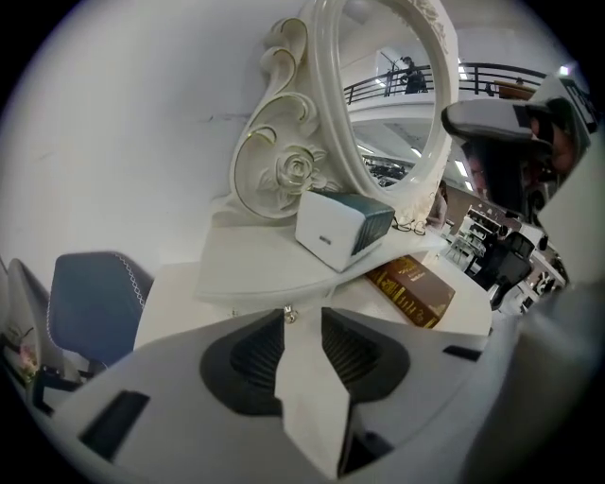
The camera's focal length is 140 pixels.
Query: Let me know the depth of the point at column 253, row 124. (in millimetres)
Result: 151 mm
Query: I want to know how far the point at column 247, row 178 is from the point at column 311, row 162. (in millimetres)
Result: 100 mm
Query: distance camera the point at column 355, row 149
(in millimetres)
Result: 210 mm
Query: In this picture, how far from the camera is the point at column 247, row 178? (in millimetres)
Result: 187 mm
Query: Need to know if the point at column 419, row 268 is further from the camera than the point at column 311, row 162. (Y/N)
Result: Y
